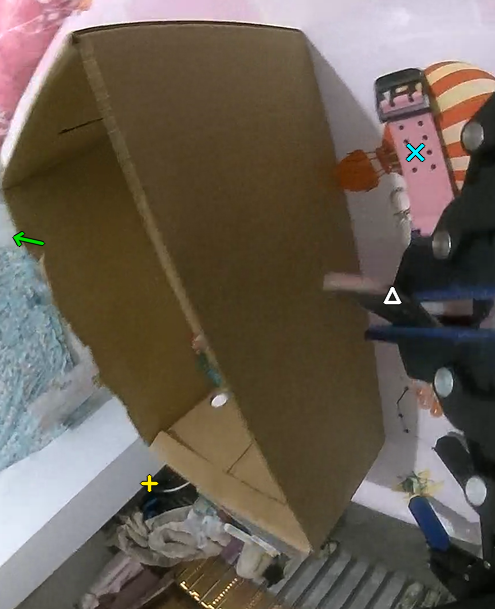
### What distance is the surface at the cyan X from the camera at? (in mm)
128 mm

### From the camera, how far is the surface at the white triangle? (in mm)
93 mm

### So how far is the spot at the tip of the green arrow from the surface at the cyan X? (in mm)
2068 mm

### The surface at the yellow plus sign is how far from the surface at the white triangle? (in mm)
2219 mm

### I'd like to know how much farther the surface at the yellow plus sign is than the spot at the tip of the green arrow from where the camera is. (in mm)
274 mm

